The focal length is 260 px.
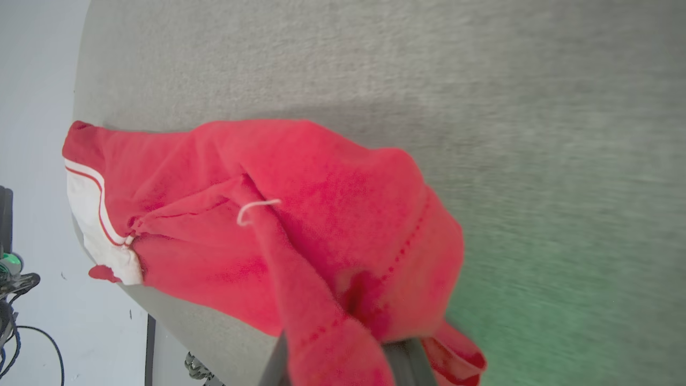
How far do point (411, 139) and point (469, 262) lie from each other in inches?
2.13

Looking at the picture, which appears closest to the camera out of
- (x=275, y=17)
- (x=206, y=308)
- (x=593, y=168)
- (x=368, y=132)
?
(x=593, y=168)

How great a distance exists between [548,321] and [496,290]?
1.8cm

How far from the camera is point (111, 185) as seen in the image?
8.58 inches

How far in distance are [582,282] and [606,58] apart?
0.239 feet

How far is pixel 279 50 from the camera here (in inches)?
5.88

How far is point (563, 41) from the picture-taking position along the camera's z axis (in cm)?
8.6

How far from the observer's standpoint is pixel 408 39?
113 mm

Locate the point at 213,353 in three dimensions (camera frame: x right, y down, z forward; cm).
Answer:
(-10.5, 12.9, 20.9)

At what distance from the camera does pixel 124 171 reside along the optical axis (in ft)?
0.677

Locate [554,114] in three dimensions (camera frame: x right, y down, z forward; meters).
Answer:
(0.071, -0.026, 0.087)

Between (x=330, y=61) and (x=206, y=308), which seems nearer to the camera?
(x=330, y=61)

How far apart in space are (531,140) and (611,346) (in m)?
0.071

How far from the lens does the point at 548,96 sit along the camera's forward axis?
3.47 inches

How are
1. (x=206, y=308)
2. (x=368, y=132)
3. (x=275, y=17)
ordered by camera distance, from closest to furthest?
(x=368, y=132)
(x=275, y=17)
(x=206, y=308)

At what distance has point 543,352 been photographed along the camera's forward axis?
3.57 inches

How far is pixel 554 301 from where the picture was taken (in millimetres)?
88

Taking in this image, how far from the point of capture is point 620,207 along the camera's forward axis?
7.9cm

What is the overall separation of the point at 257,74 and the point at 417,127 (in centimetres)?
10.5

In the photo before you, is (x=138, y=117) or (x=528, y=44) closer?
(x=528, y=44)

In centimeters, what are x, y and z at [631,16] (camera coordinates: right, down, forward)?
(9.1, -5.6, 7.7)

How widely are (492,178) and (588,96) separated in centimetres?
3.8

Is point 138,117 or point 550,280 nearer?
point 550,280
